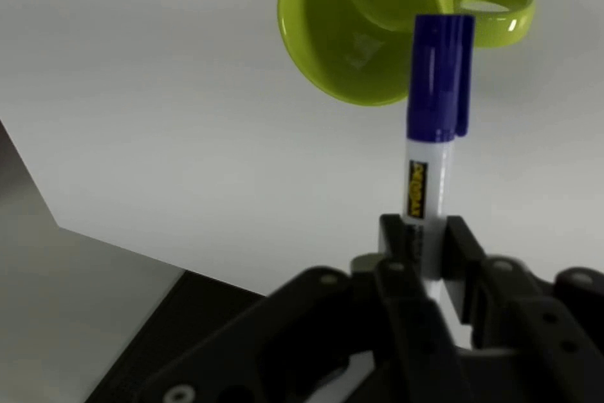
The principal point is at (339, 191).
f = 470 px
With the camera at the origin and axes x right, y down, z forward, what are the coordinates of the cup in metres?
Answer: (0.008, -0.124, 0.307)
